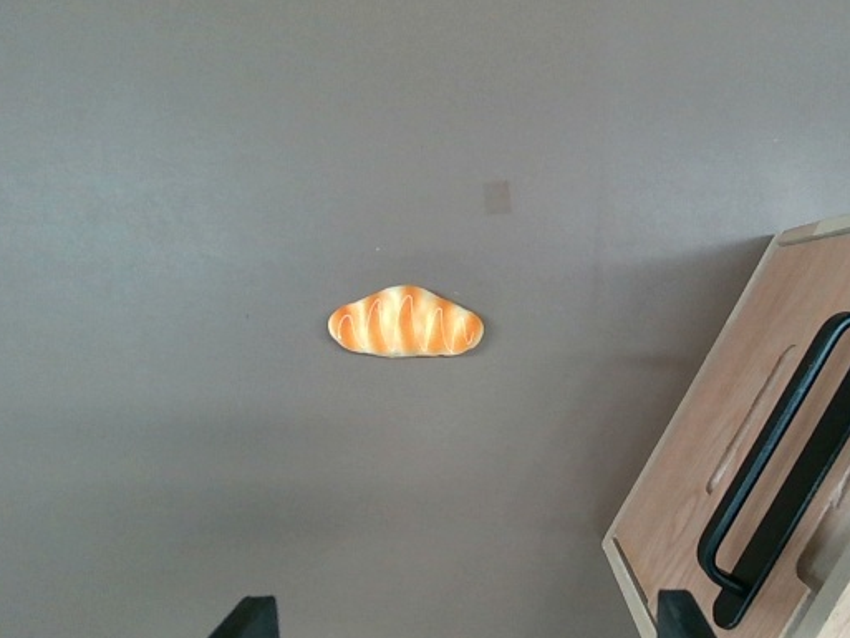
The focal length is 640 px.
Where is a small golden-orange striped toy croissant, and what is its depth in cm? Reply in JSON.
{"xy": [405, 323], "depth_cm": 55.5}
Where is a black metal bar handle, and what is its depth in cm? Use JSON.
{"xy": [817, 464], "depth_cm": 33.9}
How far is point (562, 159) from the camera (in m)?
0.577
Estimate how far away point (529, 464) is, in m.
0.605
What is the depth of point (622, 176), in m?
0.581
